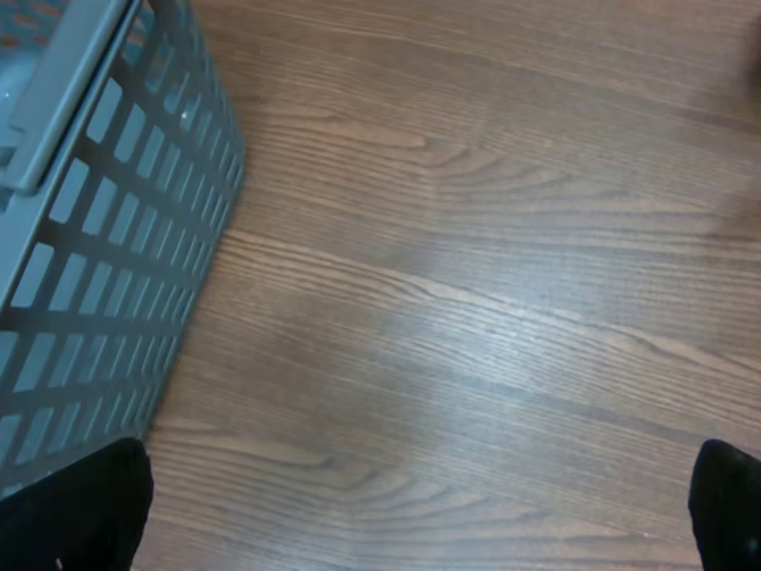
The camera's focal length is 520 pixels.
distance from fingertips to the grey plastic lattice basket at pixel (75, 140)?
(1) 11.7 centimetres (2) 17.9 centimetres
2
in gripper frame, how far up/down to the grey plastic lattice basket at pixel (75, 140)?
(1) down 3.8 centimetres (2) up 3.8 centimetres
2
